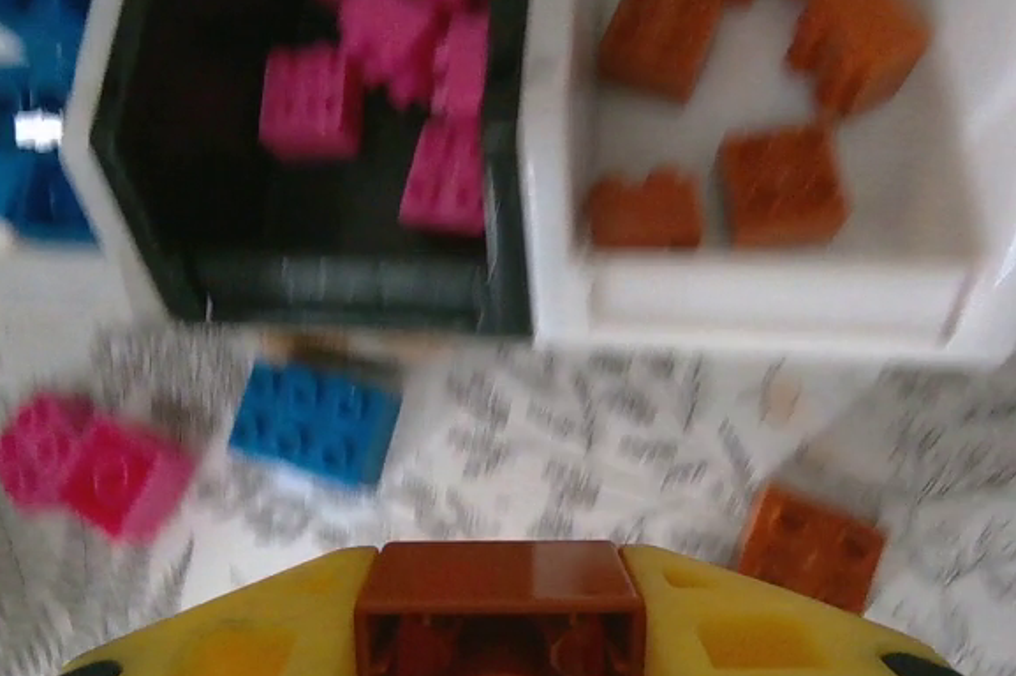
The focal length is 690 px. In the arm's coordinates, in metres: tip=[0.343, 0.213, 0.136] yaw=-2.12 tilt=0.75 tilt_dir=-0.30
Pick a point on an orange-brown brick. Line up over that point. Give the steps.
Orange-brown brick: at (499, 615)
Spot straight below the gripper: (498, 583)
Error right in the picture ≈ 0.003 m
Error up in the picture ≈ -0.002 m
Picture right, in the arm's axes = (cos(yaw), sin(yaw)) = (cos(-2.12), sin(-2.12)) = (-0.522, -0.853)
Picture up, in the arm's axes = (-sin(yaw), cos(yaw)) = (0.853, -0.522)
Move = error right × picture right + error up × picture up = 0.003 × (-0.522, -0.853) + (-0.002) × (0.853, -0.522) = (-0.003, -0.002) m
Target = tip + move = (0.343, 0.213) + (-0.003, -0.002) = (0.340, 0.211) m
Distance to move = √((-0.003)² + (-0.002)²) = 0.004 m
Lined up before the move (within 0.02 m)? 0.004 < 0.02, so yes
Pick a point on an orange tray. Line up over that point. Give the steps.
Orange tray: at (749, 291)
Spot straight below the gripper: (498, 583)
Error right in the picture ≈ 0.049 m
Error up in the picture ≈ 0.064 m
Picture right, in the arm's axes = (cos(yaw), sin(yaw)) = (cos(-2.12), sin(-2.12)) = (-0.522, -0.853)
Picture up, in the arm's axes = (-sin(yaw), cos(yaw)) = (0.853, -0.522)
Move = error right × picture right + error up × picture up = 0.049 × (-0.522, -0.853) + 0.064 × (0.853, -0.522) = (0.029, -0.075) m
Target = tip + move = (0.343, 0.213) + (0.029, -0.075) = (0.372, 0.138) m
Distance to move = √(0.029² + (-0.075)²) = 0.080 m
Lined up before the move (within 0.02 m)? 0.080 ≥ 0.02, so no
